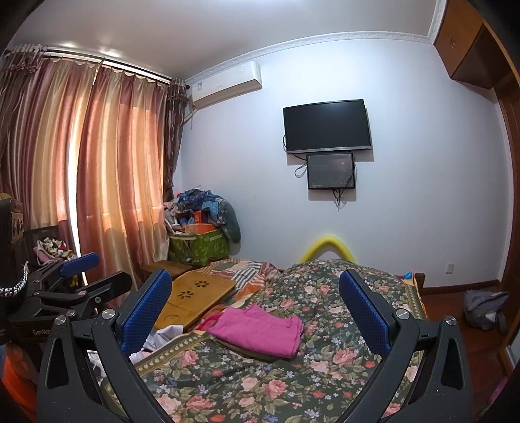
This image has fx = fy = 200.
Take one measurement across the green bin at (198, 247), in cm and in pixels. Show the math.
Actual size ≈ 62.3 cm
Edges: (168, 253), (228, 245)
Apparent size = √((228 − 168)² + (253 − 245)²) = 61 px
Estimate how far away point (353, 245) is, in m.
1.57
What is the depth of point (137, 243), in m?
1.63
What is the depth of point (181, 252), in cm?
182.4
